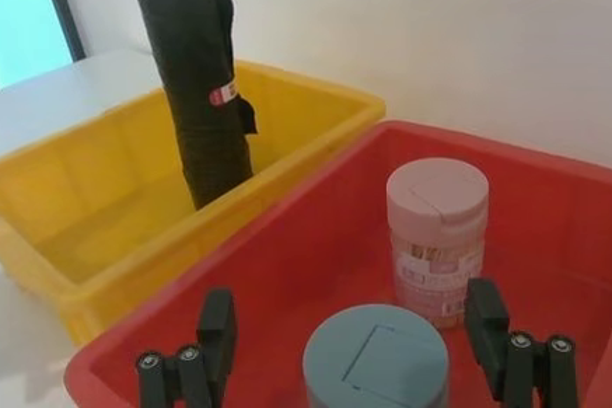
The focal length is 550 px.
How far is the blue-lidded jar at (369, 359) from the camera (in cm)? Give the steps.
Real span ≈ 4.8 cm
Opposite edges: (303, 359), (448, 360)
Span in the image = √((448 − 303)² + (360 − 359)²) = 145 px
Depth = focal length × real span / span in the image = 550 × 4.8 / 145 = 18.2 cm
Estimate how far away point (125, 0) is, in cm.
69.5
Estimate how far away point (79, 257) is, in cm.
37.2
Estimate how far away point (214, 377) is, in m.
0.145
